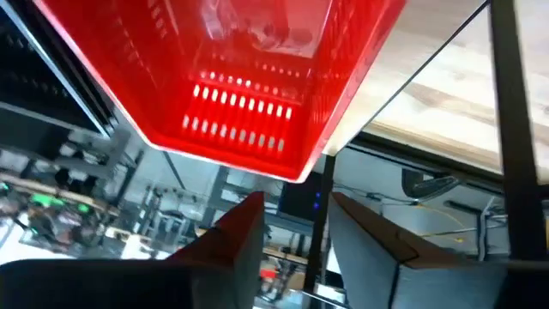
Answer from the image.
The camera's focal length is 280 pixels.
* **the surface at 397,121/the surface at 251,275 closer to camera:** the surface at 251,275
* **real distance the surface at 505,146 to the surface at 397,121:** 21.8 cm
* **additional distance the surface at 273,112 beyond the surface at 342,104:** 9.0 cm
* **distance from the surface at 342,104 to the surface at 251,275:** 8.8 cm
